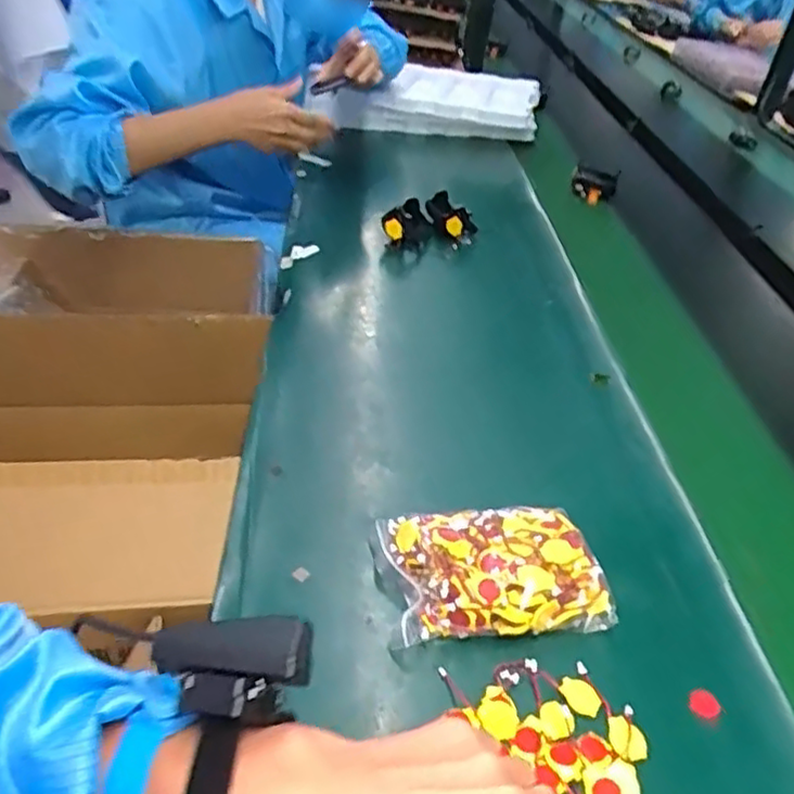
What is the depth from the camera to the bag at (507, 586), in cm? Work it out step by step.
Edge pixels: (382, 584), (600, 565)
True span across the view: about 15.0 cm
Apparent span = sqrt((600 - 382)^2 + (584 - 565)^2) = 219 px
Focal length: about 710 px
Depth = focal length * true span / apparent span = 710 * 15.0 / 219 = 48.6 cm
